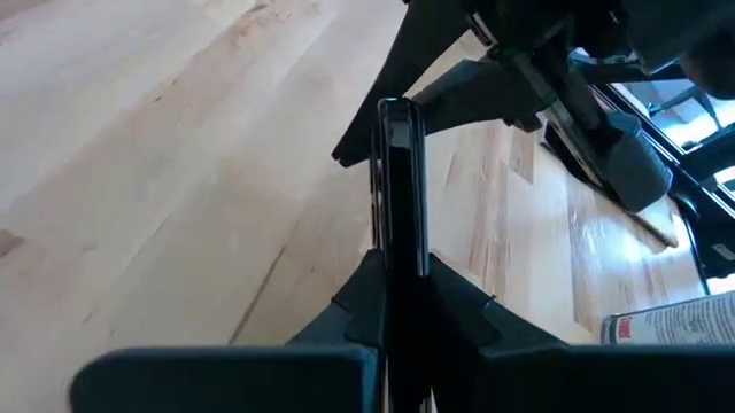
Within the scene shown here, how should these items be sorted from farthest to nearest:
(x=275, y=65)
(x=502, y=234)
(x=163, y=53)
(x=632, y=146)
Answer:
(x=502, y=234), (x=275, y=65), (x=163, y=53), (x=632, y=146)

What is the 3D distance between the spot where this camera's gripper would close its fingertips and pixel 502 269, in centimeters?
16.2

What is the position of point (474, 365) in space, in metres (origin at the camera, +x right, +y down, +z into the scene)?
(0.018, 0.026, 0.063)

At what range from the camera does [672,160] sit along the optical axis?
0.518m

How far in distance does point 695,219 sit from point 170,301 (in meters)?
0.628

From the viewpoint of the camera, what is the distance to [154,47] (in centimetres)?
18.8

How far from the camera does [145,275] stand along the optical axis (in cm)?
14.6

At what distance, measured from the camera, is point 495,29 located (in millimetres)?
116

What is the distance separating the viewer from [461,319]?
0.068 m

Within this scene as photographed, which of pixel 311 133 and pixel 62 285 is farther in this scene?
pixel 311 133

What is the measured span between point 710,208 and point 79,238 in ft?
2.276

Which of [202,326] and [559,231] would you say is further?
[559,231]

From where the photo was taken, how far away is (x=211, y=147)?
18.1 centimetres

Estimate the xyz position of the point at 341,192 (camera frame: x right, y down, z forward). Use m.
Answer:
(-0.016, -0.010, 0.209)

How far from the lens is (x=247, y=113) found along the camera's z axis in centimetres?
20.0

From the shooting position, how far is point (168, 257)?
0.152m

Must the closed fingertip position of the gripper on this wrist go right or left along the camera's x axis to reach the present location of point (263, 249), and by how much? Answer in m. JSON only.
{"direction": "left", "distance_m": 0.060}

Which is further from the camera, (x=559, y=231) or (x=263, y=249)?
(x=559, y=231)

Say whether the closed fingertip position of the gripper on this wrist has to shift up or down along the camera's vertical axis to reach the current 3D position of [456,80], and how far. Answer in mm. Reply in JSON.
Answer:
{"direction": "up", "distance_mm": 64}

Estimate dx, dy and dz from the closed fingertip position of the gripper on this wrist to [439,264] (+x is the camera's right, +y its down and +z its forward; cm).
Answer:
(0.7, -0.5, -1.5)

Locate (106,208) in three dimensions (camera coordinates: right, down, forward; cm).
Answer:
(-10.6, 0.0, 14.8)

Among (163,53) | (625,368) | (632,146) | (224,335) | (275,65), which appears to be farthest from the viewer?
(275,65)

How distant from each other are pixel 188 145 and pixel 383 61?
0.164 m

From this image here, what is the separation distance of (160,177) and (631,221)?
42.3 cm

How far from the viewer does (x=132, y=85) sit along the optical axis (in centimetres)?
17.4

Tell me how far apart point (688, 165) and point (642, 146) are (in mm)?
532

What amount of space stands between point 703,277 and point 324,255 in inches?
18.30
